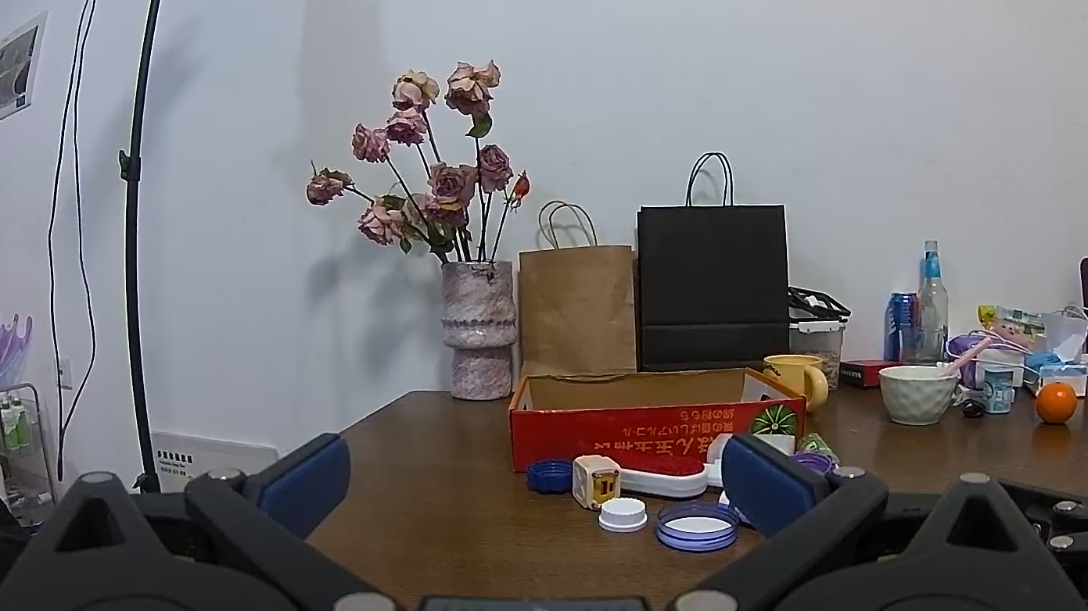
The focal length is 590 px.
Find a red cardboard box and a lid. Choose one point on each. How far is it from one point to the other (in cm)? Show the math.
Red cardboard box: at (647, 413), depth ≈ 59.7 cm
Lid: at (625, 512), depth ≈ 45.6 cm
Difference across the image ≈ 6.9 cm
Depth difference = 59.7 - 45.6 = 14.1 cm
Straight-line distance = √(difference across the image² + depth difference²) = √(6.9² + 14.1²) = 15.7 cm
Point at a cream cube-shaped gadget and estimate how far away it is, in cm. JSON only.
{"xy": [594, 473], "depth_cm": 49.8}
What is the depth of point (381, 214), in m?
0.901
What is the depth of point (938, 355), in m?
0.870
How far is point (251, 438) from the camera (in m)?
1.193
